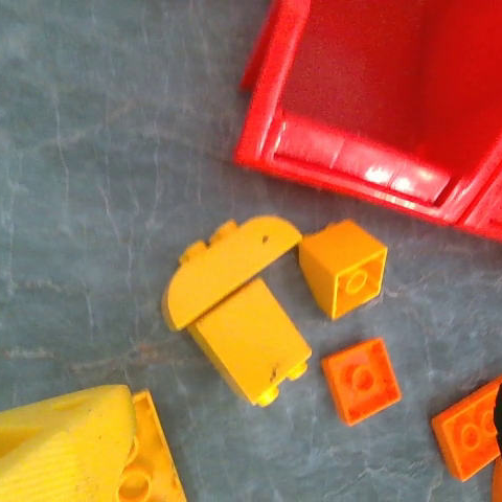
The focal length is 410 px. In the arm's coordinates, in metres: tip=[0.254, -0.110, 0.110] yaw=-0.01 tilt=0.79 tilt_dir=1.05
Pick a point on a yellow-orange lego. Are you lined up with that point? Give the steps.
Yellow-orange lego: pixel (150, 480)
Spot straight below the gripper: (232, 380)
Error right in the image: about -0.026 m
Error up in the image: about -0.037 m
Image right, in the arm's axes = (cos(yaw), sin(yaw)) = (cos(-0.01), sin(-0.01)) = (1.000, -0.010)
Image up, in the arm's axes = (-sin(yaw), cos(yaw)) = (0.010, 1.000)
Move = error right * image right + error up * image up = -0.026 * (1.000, -0.010) + (-0.037) * (0.010, 1.000) = (-0.026, -0.037) m
Goal = tip + move = (0.254, -0.110) + (-0.026, -0.037) = (0.228, -0.147) m
Distance to move = sqrt((-0.026)^2 + (-0.037)^2) = 0.045 m
Lined up (within 0.02 m)? 0.045 >= 0.02, so no
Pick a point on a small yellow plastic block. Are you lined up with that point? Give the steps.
Small yellow plastic block: pixel (343, 260)
Spot straight below the gripper: (232, 380)
Error right in the image: about 0.050 m
Error up in the image: about 0.049 m
Image right, in the arm's axes = (cos(yaw), sin(yaw)) = (cos(-0.01), sin(-0.01)) = (1.000, -0.010)
Image up, in the arm's axes = (-sin(yaw), cos(yaw)) = (0.010, 1.000)
Move = error right * image right + error up * image up = 0.050 * (1.000, -0.010) + 0.049 * (0.010, 1.000) = (0.050, 0.049) m
Goal = tip + move = (0.254, -0.110) + (0.050, 0.049) = (0.304, -0.061) m
Distance to move = sqrt(0.050^2 + 0.049^2) = 0.070 m
Lined up (within 0.02 m)? 0.070 >= 0.02, so no
